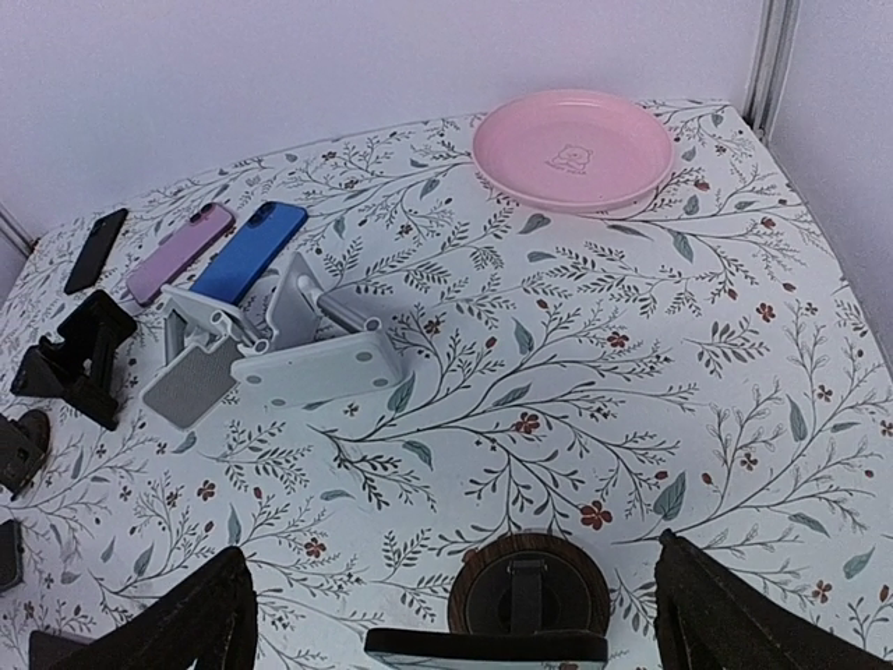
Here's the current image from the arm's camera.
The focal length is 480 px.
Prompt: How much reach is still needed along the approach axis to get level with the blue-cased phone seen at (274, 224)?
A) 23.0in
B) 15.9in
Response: B

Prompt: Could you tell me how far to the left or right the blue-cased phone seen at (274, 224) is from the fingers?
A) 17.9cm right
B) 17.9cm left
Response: B

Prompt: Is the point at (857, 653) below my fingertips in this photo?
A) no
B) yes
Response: B

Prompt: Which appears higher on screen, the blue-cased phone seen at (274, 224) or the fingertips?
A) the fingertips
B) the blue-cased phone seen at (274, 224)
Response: B

